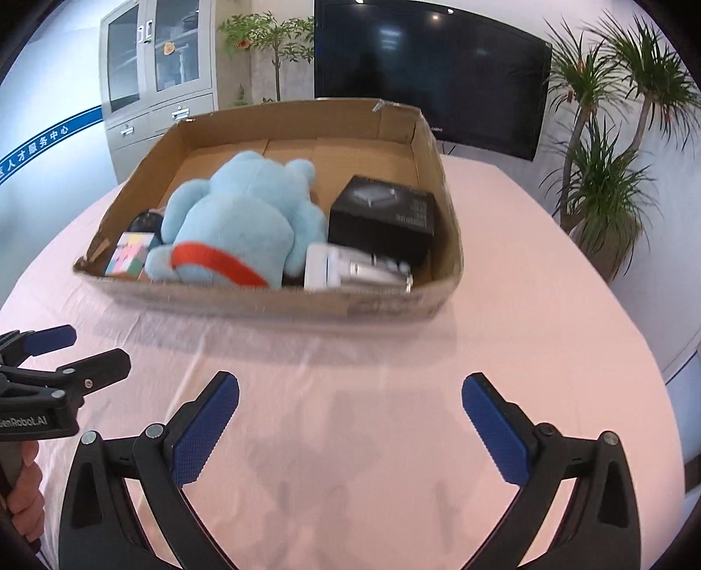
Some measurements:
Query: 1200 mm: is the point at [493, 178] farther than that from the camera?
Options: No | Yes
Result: No
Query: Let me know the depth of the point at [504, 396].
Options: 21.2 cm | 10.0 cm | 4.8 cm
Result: 21.2 cm
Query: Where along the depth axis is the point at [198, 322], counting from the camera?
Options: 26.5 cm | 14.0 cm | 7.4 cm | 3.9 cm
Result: 26.5 cm
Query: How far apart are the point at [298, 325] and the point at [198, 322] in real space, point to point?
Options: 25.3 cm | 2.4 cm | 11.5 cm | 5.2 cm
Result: 11.5 cm
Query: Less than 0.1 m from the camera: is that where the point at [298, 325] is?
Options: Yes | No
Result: No
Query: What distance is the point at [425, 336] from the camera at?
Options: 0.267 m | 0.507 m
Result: 0.267 m
